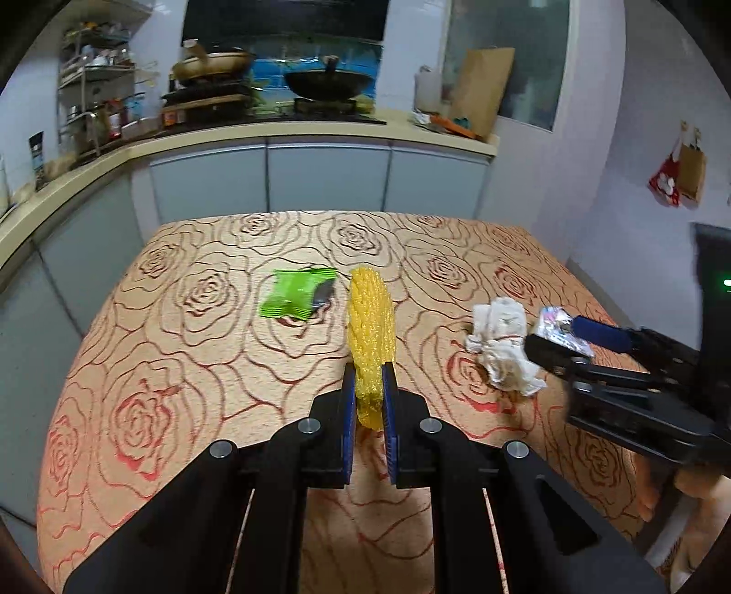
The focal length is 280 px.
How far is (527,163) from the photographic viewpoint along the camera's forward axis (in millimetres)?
689

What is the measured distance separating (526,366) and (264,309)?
21.8cm

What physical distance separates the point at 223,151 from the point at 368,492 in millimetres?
814

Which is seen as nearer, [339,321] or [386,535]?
[386,535]

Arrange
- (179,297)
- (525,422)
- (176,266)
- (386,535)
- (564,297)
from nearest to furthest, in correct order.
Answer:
1. (386,535)
2. (525,422)
3. (179,297)
4. (176,266)
5. (564,297)

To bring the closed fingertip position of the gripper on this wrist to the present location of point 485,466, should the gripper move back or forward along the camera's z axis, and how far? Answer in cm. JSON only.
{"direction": "back", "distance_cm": 6.8}

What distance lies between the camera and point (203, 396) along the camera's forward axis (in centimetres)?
16.8

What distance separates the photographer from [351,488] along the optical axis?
138 millimetres

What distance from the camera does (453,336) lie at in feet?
0.795

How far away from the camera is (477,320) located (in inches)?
8.94

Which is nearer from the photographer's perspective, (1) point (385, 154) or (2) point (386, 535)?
(2) point (386, 535)

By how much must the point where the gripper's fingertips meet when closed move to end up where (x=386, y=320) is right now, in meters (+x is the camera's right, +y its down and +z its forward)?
(0.011, -0.027, 0.007)

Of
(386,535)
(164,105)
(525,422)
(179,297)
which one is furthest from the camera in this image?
(164,105)

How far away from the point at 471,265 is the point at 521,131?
0.699 metres

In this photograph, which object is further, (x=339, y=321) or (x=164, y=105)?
(x=164, y=105)

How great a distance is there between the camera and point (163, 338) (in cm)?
19.8

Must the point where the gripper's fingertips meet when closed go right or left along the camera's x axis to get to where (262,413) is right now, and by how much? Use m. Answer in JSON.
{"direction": "left", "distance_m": 0.068}

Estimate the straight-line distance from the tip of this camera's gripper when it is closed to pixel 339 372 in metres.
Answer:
0.075

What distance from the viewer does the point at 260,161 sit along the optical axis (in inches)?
26.54

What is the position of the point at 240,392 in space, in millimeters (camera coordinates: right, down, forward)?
(-88, 62, 177)

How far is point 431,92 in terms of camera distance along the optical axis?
101.1 centimetres

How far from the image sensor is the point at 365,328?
0.422 feet

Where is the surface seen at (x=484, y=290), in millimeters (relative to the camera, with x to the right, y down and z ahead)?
(136, -15, 302)

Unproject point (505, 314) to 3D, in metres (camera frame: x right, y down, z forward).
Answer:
(0.114, 0.009, 0.210)

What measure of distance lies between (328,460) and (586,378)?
0.423ft

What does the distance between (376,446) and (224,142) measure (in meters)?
0.795

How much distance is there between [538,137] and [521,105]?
156 mm
